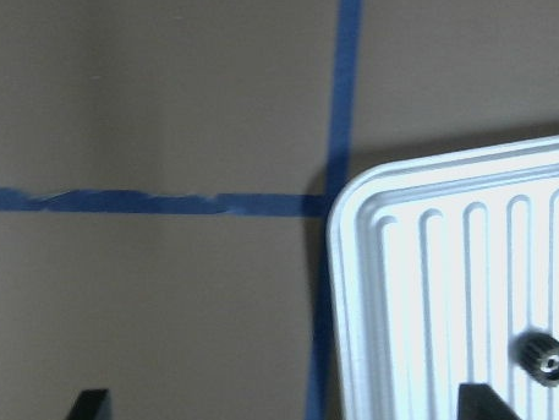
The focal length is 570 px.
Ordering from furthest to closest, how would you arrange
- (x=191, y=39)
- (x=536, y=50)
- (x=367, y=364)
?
(x=367, y=364)
(x=536, y=50)
(x=191, y=39)

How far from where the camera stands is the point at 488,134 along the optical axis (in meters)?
0.258

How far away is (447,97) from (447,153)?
24mm

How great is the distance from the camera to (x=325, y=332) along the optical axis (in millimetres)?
269

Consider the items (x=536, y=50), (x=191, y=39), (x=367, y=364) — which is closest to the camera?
(x=191, y=39)

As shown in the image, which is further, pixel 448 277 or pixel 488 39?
pixel 448 277

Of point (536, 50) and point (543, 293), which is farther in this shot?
point (543, 293)

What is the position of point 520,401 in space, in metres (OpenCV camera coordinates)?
(0.119, 0.095, 0.294)

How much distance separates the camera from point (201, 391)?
10.49 inches

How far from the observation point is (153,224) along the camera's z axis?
24.4cm

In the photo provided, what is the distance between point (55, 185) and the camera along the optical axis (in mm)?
234

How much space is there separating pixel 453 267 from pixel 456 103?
0.075 metres

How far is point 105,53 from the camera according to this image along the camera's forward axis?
0.224m

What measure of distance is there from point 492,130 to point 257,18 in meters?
0.115

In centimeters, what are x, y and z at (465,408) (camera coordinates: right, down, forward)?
(4.6, 4.9, 14.5)

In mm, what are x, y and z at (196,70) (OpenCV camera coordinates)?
(-34, -58, 232)

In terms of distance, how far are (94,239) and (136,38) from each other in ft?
0.284

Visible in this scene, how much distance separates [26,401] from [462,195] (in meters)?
0.219

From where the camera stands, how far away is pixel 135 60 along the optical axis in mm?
227

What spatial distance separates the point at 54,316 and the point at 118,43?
122 millimetres

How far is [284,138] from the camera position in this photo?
0.802 ft

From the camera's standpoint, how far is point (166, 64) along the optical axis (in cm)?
22.9

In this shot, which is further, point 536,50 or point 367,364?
point 367,364
